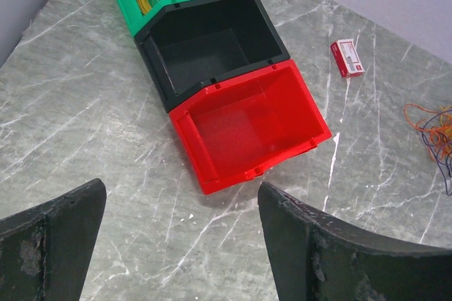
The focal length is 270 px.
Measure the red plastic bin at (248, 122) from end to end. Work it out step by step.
Real size ≈ 18.3 cm
Endpoints: (186, 152), (310, 95)
Apparent size = √((310 - 186)² + (152 - 95)²) = 136 px
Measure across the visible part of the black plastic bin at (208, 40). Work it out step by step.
Real size ≈ 18.2 cm
Endpoints: (147, 67), (267, 14)
Apparent size = √((267 - 147)² + (67 - 14)²) = 131 px
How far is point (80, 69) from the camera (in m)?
0.38
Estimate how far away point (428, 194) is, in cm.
46.6
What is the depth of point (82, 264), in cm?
11.7
